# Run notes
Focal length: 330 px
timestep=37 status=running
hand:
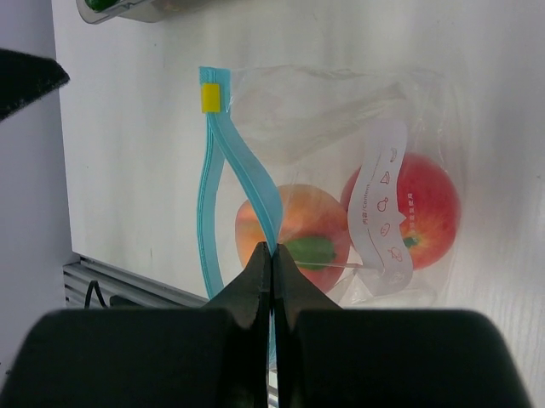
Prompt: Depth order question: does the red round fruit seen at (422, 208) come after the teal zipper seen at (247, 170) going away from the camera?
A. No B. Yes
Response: B

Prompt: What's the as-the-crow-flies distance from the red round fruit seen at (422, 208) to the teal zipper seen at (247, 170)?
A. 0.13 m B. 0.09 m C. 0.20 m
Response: A

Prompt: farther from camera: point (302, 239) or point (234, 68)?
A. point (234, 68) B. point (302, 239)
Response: A

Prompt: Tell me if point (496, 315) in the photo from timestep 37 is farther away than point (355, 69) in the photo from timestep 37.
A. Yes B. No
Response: B

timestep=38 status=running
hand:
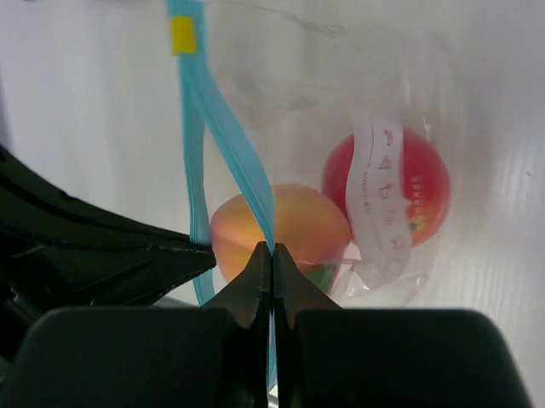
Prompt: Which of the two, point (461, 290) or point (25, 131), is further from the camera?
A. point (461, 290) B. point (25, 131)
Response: B

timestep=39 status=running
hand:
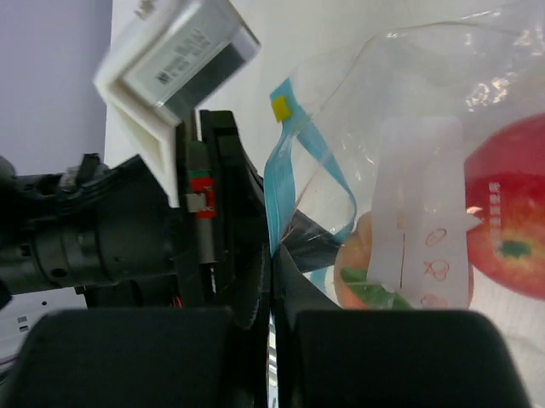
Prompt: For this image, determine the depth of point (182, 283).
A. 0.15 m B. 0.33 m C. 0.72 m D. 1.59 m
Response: A

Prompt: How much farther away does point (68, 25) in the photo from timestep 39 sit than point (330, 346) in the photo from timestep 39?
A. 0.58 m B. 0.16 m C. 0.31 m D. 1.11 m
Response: A

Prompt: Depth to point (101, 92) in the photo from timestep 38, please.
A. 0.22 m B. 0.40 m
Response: B

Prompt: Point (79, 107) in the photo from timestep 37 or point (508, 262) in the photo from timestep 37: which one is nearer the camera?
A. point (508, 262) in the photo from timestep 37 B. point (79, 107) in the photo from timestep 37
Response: A

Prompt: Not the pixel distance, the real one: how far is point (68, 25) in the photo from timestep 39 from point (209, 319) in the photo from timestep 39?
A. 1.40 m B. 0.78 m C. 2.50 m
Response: B

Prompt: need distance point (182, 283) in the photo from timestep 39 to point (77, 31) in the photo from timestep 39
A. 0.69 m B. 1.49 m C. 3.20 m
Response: A

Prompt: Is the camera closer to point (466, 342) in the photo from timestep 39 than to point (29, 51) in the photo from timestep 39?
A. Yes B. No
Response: A

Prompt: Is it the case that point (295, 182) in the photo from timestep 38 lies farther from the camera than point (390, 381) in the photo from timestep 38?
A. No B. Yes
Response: B

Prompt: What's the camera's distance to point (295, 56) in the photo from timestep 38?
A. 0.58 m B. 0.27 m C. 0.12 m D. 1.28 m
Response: B

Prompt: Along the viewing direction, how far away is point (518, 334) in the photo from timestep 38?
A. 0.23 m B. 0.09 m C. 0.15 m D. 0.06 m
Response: A

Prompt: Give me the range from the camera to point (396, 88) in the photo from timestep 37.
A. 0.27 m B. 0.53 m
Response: A

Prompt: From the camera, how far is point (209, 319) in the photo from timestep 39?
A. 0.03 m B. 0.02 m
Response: A

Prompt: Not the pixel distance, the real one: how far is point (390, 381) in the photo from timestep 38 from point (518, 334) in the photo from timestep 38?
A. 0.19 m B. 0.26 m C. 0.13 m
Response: B

